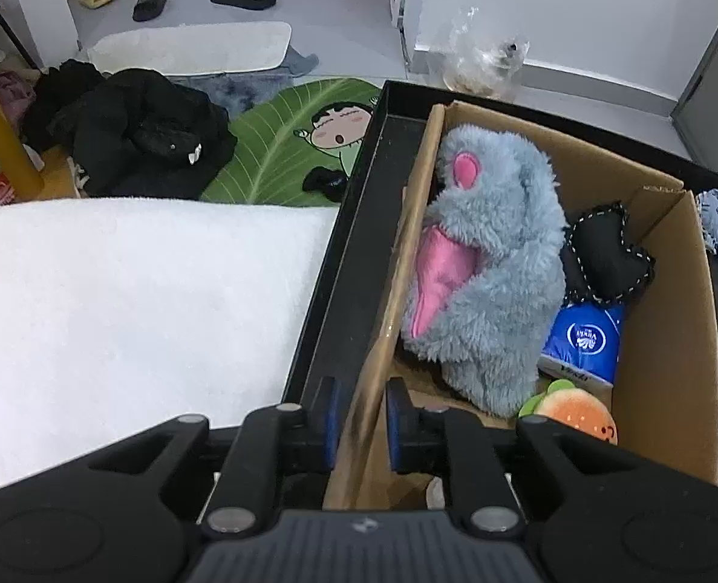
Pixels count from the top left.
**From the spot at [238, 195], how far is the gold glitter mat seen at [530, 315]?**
The camera can't see the gold glitter mat from here.

**What's the camera's distance to the spot at [233, 479]?**
72 millimeters from the camera.

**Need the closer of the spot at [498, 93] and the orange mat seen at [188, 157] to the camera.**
I can't spot any orange mat.

**Point to a green leaf mat.**
[297, 144]

**Point to the cardboard box, then give the depth in mm.**
[666, 361], 190 millimeters

**Where in the image can you see a white towel?**
[98, 301]

